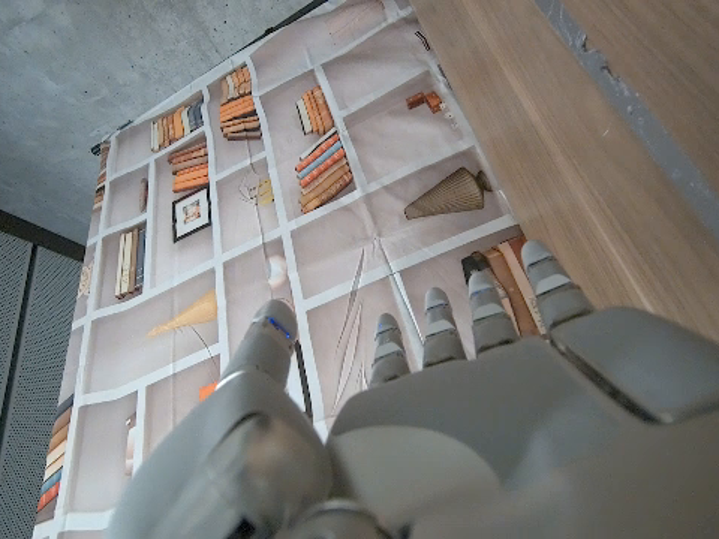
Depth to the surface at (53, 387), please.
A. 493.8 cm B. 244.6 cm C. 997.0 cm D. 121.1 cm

D.

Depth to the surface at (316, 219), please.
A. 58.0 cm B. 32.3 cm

A.

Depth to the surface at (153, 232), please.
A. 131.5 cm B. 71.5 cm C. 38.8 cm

B.

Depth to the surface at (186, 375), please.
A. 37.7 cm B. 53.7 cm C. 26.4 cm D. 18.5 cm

B.

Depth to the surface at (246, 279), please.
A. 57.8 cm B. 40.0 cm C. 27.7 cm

A.

